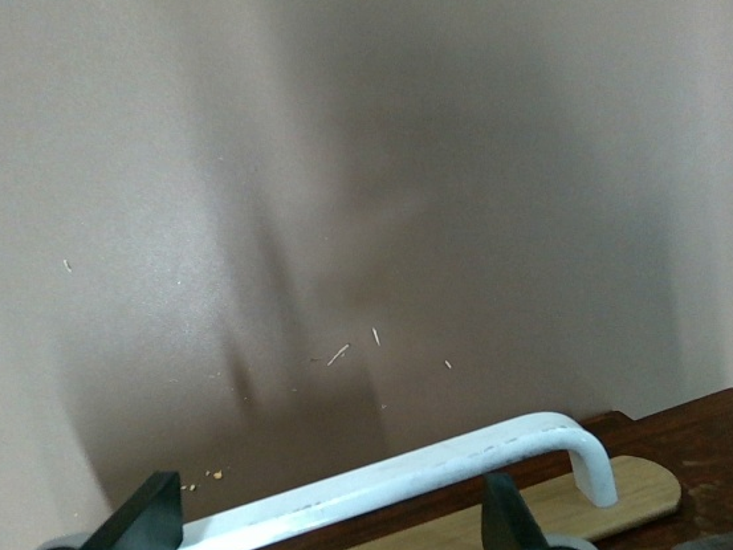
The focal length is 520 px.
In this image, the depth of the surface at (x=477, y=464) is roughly 154 mm.
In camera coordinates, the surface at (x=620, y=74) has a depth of 291 mm.
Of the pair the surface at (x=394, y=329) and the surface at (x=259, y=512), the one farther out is the surface at (x=394, y=329).
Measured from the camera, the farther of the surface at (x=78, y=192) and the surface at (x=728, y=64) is the surface at (x=728, y=64).
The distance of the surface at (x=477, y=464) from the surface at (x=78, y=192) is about 231 mm.
